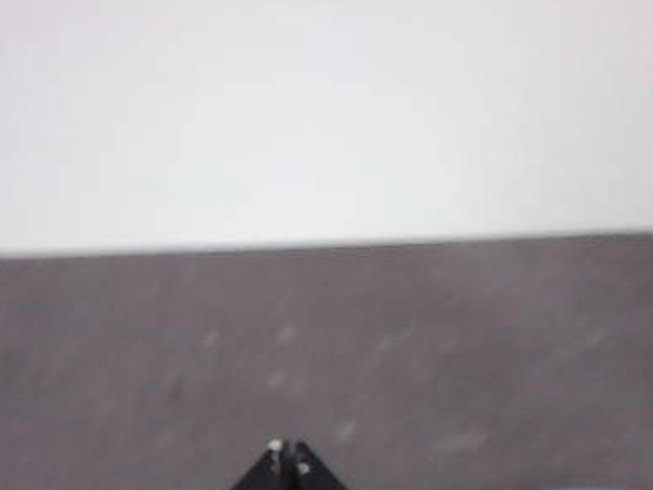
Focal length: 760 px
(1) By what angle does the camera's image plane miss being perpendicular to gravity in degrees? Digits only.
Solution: 68
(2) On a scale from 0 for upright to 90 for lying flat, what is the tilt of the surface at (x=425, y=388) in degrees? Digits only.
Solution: 90
